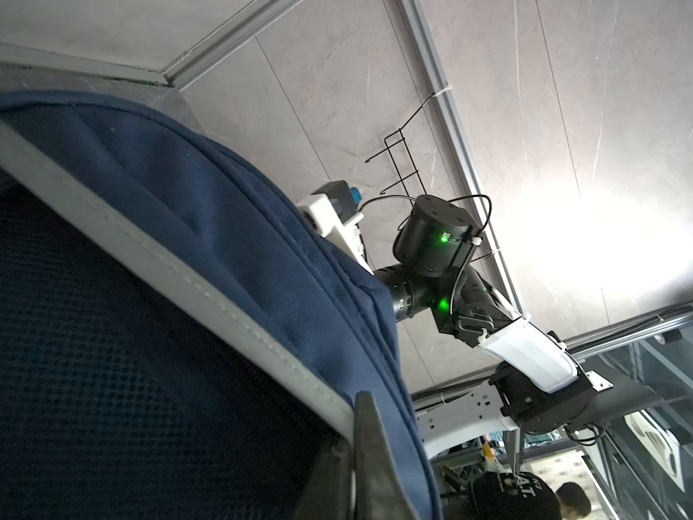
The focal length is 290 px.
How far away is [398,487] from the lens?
6.6 cm

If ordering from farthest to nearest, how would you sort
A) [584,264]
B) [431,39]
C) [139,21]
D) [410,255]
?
[584,264] > [431,39] > [139,21] > [410,255]

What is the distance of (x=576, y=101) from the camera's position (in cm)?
58.1

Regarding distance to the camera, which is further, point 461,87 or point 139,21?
point 461,87

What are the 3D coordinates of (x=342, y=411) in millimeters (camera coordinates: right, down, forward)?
(-1, 37, 79)

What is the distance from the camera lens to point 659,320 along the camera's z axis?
75.0 cm

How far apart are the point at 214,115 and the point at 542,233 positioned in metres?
0.819

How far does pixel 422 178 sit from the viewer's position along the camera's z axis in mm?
671

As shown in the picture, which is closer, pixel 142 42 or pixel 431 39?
pixel 142 42

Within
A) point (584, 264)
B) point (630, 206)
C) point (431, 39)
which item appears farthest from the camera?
point (584, 264)

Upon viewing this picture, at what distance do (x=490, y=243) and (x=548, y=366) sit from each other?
0.370 metres

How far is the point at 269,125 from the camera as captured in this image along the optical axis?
0.653 m

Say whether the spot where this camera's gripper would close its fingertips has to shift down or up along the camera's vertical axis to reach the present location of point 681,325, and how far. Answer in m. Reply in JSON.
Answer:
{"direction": "down", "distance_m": 0.112}

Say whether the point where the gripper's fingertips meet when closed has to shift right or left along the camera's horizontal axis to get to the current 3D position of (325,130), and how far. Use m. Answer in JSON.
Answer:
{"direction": "left", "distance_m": 0.048}

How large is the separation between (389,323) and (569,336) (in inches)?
35.29

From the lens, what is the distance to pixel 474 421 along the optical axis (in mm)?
475

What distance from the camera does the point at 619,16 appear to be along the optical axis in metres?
0.519

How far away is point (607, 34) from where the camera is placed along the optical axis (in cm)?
53.1

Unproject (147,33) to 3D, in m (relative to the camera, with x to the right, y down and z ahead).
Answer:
(-0.314, -0.335, 0.453)

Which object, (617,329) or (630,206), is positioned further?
(617,329)

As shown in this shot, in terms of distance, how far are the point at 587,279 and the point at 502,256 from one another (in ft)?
0.778

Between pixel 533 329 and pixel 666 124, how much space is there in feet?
2.018

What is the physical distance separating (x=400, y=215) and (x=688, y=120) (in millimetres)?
623

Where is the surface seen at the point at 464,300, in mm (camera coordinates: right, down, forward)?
(122, 39, 299)

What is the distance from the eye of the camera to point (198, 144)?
13.5cm

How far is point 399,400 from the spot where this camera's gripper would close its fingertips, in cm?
3.3

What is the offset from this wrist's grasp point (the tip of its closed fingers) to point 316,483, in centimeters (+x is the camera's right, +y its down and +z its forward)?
(-0.8, 0.0, -2.9)
